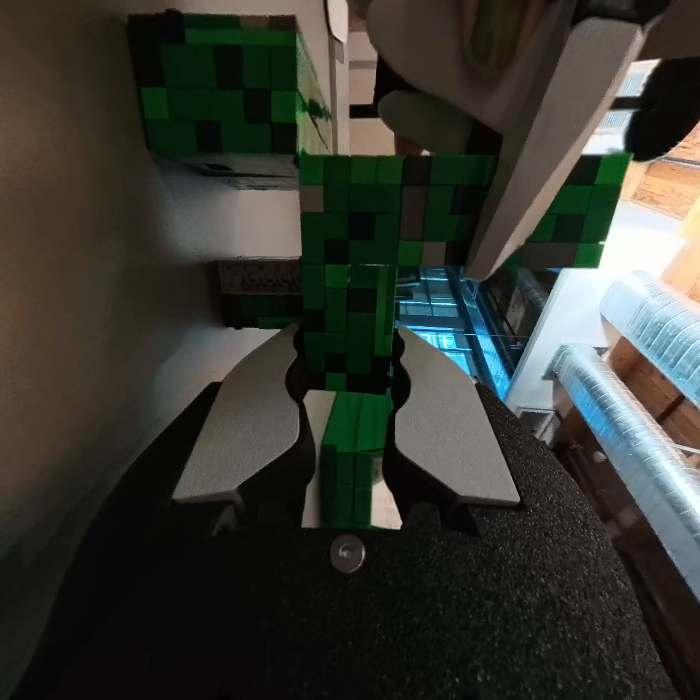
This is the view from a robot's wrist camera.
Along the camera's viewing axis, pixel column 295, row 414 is 3 in out.
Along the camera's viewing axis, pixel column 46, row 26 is 3 in out.
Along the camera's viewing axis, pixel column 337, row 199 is 4 in out.
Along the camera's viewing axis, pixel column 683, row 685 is 90 in out.
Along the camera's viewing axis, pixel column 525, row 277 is 169 in out.
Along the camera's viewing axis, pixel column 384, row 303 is 4 in out.
